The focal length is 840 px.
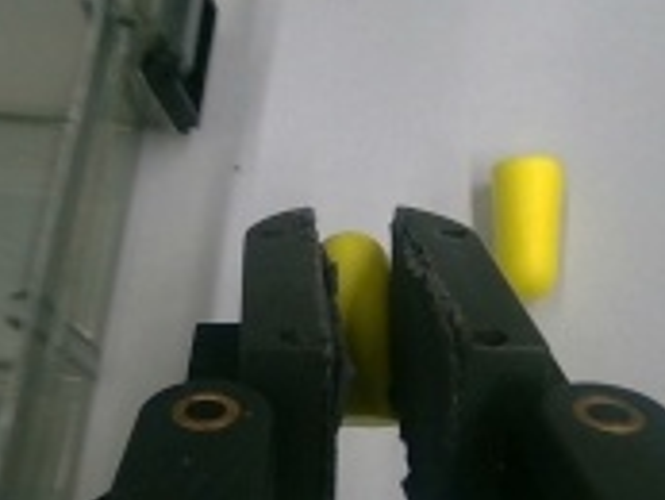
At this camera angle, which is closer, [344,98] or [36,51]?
[36,51]

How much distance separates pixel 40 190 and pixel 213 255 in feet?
0.118

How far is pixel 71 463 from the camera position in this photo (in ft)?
0.451

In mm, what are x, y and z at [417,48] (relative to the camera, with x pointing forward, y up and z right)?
(169, 41, 17)

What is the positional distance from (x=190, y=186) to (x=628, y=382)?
86 mm

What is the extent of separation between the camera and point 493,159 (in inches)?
6.35

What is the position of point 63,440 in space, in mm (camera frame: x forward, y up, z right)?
(133, -31, -44)

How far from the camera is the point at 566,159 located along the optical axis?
0.531 feet

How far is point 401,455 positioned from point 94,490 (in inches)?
2.06

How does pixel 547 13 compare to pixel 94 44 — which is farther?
pixel 547 13

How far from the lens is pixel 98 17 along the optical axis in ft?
0.396

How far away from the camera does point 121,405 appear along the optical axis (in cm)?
14.5

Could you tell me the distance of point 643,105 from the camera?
16.6cm

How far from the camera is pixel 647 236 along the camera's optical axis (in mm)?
157

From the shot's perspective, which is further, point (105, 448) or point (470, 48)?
point (470, 48)

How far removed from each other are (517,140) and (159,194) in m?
0.069

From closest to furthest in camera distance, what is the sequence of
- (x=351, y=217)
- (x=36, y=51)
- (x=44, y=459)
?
(x=44, y=459)
(x=36, y=51)
(x=351, y=217)

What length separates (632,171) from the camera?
16.1 centimetres

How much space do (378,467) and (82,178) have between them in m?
0.069

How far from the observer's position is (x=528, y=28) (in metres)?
0.171

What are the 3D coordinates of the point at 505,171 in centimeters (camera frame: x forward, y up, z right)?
(15.0, 1.4, 3.0)

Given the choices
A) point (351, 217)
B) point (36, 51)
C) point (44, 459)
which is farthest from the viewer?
point (351, 217)

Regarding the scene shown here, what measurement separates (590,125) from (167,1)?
84mm
